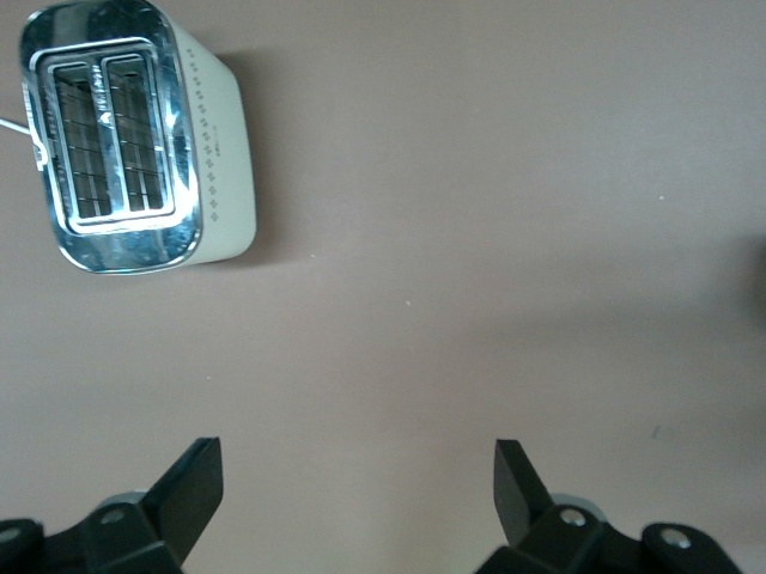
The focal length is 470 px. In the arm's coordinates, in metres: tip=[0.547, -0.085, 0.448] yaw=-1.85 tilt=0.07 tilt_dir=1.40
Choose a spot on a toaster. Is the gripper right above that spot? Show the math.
Toaster: pixel (137, 116)
Where the gripper would land: (402, 306)
Gap right in the image ≈ -0.258 m
Gap up in the image ≈ 0.213 m
Image right, in the arm's axes = (cos(yaw), sin(yaw)) = (cos(-1.85), sin(-1.85)) = (-0.276, -0.961)
Image up, in the arm's axes = (-sin(yaw), cos(yaw)) = (0.961, -0.276)
Move = gap right * image right + gap up * image up = -0.258 * (-0.276, -0.961) + 0.213 * (0.961, -0.276) = (0.276, 0.189) m
New position = tip + move = (0.547, -0.085) + (0.276, 0.189) = (0.823, 0.104) m
Length of the move = sqrt(0.276^2 + 0.189^2) = 0.335 m
Lined up (within 0.02 m)? 0.335 >= 0.02, so no
